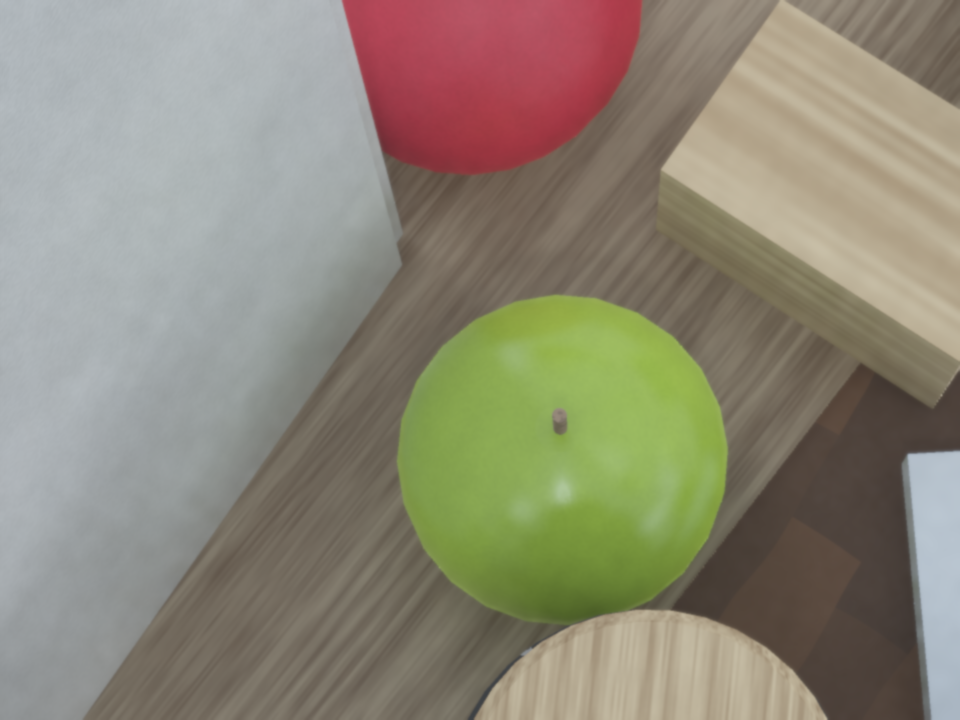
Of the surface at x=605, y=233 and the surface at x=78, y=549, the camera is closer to the surface at x=78, y=549.
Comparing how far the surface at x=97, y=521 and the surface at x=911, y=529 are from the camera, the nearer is the surface at x=97, y=521.
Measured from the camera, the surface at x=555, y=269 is 49.1 cm away.
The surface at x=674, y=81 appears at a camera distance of 49.9 cm.
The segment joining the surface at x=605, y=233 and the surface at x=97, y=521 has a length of 13.4 cm.
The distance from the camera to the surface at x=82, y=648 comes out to 44.4 cm.
